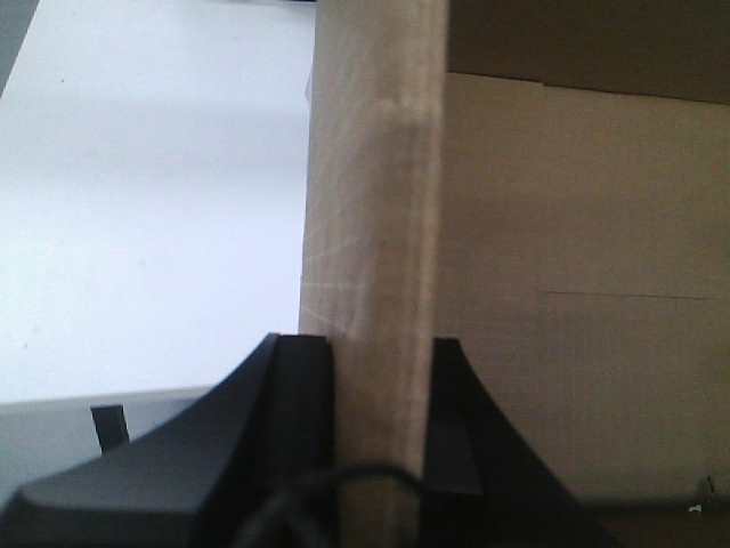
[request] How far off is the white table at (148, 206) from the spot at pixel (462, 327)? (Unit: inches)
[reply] 14.8 inches
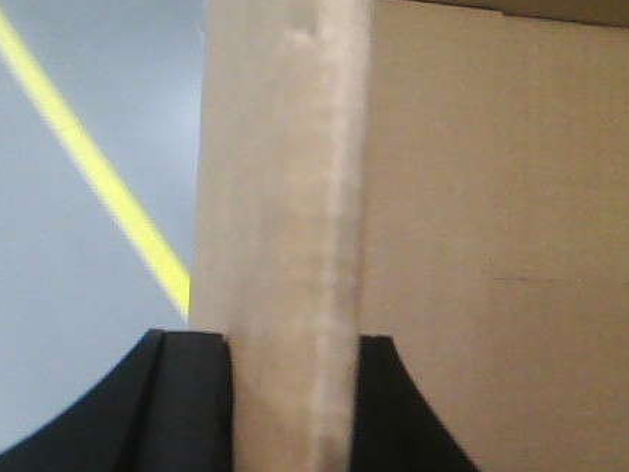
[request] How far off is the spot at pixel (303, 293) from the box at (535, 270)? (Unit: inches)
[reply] 11.0 inches
